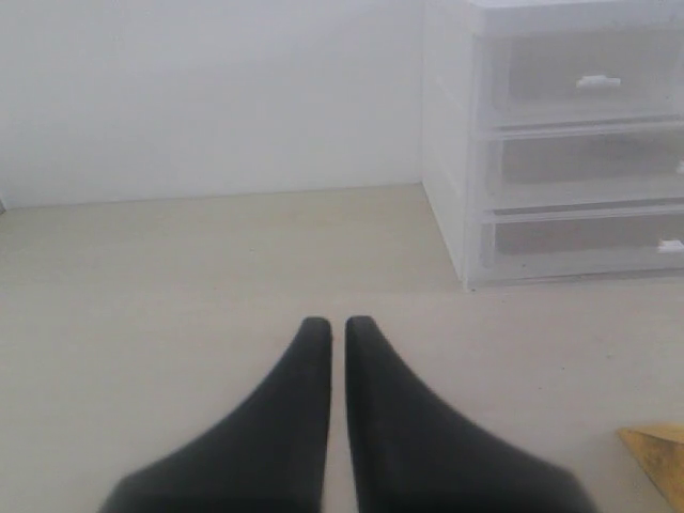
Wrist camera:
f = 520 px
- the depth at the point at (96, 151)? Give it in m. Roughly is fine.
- The point at (96, 151) sits about 0.68 meters away.
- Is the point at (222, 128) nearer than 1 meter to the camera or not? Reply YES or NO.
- YES.
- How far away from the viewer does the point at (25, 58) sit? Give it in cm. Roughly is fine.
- 62 centimeters, roughly.
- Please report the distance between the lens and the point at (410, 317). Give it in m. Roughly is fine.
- 0.45 meters from the camera.
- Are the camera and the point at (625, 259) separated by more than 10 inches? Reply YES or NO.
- YES.
